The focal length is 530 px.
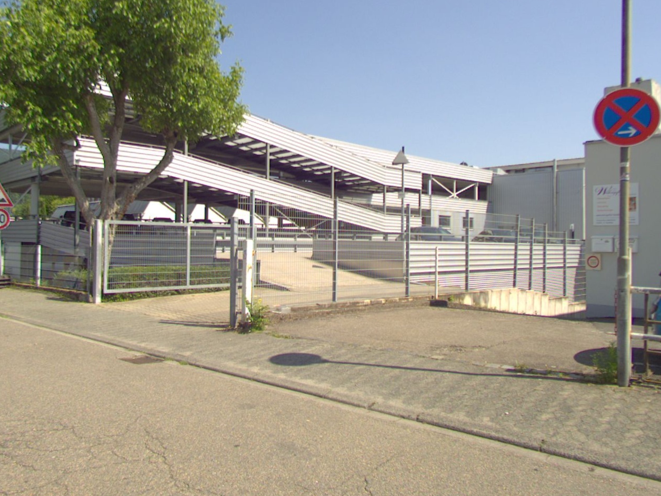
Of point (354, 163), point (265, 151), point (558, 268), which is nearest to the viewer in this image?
point (558, 268)

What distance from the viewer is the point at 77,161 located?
20.1m

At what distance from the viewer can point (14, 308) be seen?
1113 centimetres

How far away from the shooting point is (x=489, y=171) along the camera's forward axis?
5789 centimetres

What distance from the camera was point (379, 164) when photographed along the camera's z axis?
1623 inches

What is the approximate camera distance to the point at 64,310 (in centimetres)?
1088

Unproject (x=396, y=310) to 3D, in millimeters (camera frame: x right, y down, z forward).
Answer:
(1367, 1255, 11235)

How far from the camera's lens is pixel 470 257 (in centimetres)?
1409

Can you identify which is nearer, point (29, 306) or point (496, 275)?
point (29, 306)

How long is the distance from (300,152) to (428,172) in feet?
64.6

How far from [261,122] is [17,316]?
18854 millimetres

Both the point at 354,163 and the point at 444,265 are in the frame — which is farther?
the point at 354,163

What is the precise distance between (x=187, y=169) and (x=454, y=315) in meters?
16.6

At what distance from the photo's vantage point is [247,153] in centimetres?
2993

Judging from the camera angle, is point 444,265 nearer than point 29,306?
No

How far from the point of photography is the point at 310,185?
3576cm

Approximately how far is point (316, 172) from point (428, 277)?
69.1 ft

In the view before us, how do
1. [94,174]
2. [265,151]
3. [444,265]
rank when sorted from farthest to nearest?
[265,151], [94,174], [444,265]

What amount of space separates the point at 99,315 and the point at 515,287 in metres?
11.4

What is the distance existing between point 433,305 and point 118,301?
24.2 feet

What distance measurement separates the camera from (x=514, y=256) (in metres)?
15.6

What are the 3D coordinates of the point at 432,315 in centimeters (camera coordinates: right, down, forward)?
(202, 130, 1086)

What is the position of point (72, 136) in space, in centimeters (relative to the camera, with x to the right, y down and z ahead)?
(-853, -361, 1654)
